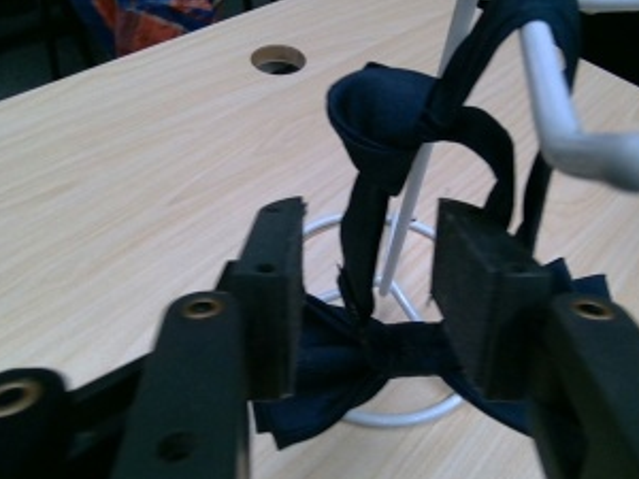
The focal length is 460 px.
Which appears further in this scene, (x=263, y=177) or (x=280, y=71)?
(x=280, y=71)

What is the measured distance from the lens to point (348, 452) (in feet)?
0.72

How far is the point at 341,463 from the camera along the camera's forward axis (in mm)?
216

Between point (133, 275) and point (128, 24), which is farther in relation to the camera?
point (128, 24)

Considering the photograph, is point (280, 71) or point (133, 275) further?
point (280, 71)

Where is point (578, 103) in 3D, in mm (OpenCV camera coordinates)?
(243, -128, 421)

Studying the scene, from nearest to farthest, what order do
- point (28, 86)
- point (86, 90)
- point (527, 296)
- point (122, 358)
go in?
point (527, 296) → point (122, 358) → point (86, 90) → point (28, 86)

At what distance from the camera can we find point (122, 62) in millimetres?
405

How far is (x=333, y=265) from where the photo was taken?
0.29 meters

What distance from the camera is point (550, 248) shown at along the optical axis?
12.09 inches

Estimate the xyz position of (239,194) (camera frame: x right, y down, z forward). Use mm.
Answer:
(-54, -31, 318)

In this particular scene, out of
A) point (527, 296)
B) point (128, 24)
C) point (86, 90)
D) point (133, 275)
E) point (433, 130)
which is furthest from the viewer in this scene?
point (128, 24)

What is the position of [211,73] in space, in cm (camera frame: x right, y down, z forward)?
(-9.4, -14.5, 40.5)

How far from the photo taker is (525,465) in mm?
220

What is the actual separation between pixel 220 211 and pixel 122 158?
0.09 m

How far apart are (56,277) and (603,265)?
34.3cm

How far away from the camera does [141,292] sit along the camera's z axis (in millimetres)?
265

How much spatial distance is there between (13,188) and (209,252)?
141mm

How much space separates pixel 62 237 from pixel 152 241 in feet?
0.18

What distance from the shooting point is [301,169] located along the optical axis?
33.7 centimetres

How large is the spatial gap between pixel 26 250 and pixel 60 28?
1.39 metres

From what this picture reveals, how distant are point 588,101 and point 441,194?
215mm

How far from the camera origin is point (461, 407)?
23.6 centimetres
